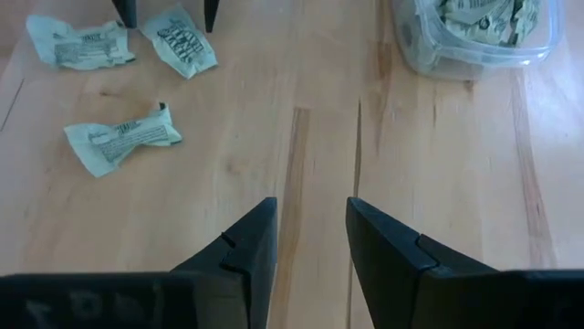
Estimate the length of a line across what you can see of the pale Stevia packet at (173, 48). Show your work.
Physical size ≈ 3.1 cm
Opposite edges: (160, 58), (198, 31)
Size in pixels = sqrt((198 - 160)^2 + (58 - 31)^2) = 47 px
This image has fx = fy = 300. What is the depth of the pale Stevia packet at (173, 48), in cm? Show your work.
Depth = focal length * physical size / size in pixels = 300 * 3.1 / 47 = 19.8 cm
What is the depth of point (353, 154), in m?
0.19
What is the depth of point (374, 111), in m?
0.20
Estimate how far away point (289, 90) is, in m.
0.20
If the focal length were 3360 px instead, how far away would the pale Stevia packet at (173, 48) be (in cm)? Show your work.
Depth = focal length * physical size / size in pixels = 3360 * 3.1 / 47 = 221.6 cm
